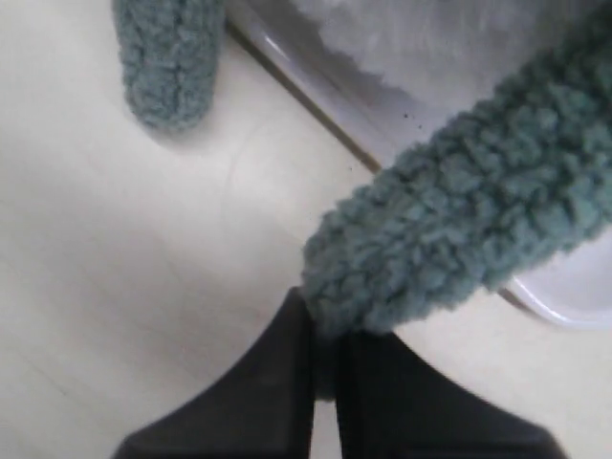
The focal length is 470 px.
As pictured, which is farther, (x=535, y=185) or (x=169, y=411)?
(x=169, y=411)

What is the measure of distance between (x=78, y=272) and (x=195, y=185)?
44 mm

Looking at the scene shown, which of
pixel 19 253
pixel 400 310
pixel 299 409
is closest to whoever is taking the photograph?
pixel 299 409

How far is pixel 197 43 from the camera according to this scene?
4.54 inches

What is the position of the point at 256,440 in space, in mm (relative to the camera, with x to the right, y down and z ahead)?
(-5, 26, 54)

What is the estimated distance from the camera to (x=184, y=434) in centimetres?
5.6

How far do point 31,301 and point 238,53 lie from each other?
0.101m

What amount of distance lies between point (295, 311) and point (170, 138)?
0.261 ft

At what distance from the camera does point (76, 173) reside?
14.7cm

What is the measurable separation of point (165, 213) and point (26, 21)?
0.241 ft

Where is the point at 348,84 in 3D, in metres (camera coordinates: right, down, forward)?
(0.015, -0.042, 0.158)

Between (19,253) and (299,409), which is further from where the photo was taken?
(19,253)

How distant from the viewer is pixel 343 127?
0.158m

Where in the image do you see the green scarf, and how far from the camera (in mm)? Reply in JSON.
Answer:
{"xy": [459, 230], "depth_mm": 84}

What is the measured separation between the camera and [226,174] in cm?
15.4

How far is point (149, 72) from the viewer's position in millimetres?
120

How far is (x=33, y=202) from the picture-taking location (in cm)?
14.6

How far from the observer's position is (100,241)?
14.8cm
